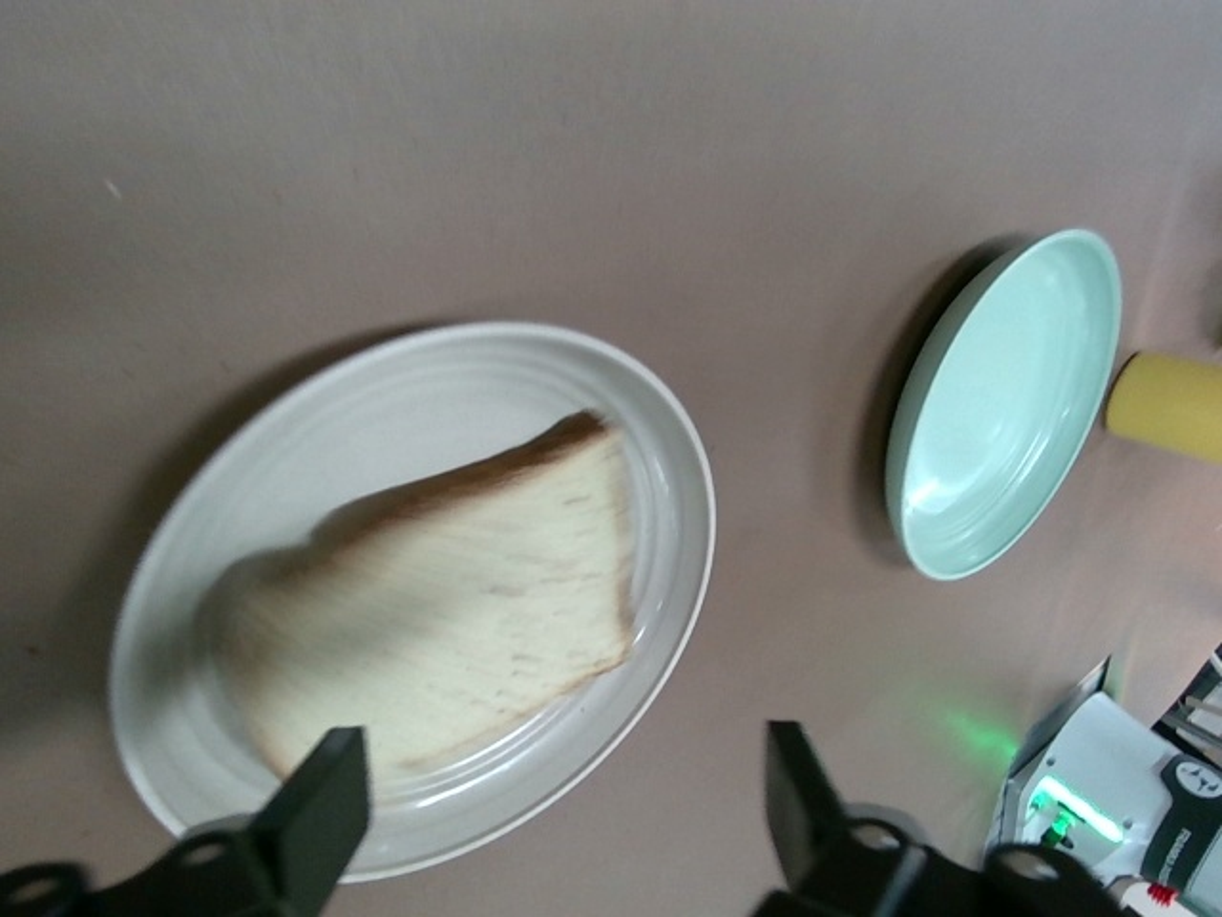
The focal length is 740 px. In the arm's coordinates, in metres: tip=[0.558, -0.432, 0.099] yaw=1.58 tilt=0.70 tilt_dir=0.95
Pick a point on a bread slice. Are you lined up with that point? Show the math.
Bread slice: pixel (455, 600)
Spot straight below the gripper: (428, 572)
Gap right in the picture ≈ 0.006 m
Gap up in the picture ≈ -0.013 m
Picture right, in the arm's axes = (cos(yaw), sin(yaw)) = (cos(1.58), sin(1.58)) = (-0.009, 1.000)
Picture up, in the arm's axes = (-sin(yaw), cos(yaw)) = (-1.000, -0.009)
Move = gap right × picture right + gap up × picture up = 0.006 × (-0.009, 1.000) + (-0.013) × (-1.000, -0.009) = (0.013, 0.006) m
Goal = tip + move = (0.558, -0.432) + (0.013, 0.006) = (0.571, -0.426) m
Distance to move = √(0.013² + 0.006²) = 0.014 m
Lined up (within 0.02 m)? 0.014 < 0.02, so yes
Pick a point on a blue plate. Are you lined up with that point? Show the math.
Blue plate: pixel (1007, 383)
Spot straight below the gripper: (428, 572)
Gap right in the picture ≈ 0.357 m
Gap up in the picture ≈ -0.026 m, after correcting for the viewing angle (in raw pixels, the point is above the landing spot)
Picture right, in the arm's axes = (cos(yaw), sin(yaw)) = (cos(1.58), sin(1.58)) = (-0.009, 1.000)
Picture up, in the arm's axes = (-sin(yaw), cos(yaw)) = (-1.000, -0.009)
Move = gap right × picture right + gap up × picture up = 0.357 × (-0.009, 1.000) + (-0.026) × (-1.000, -0.009) = (0.023, 0.357) m
Goal = tip + move = (0.558, -0.432) + (0.023, 0.357) = (0.581, -0.075) m
Distance to move = √(0.023² + 0.357²) = 0.358 m
Lined up (within 0.02 m)? 0.358 ≥ 0.02, so no
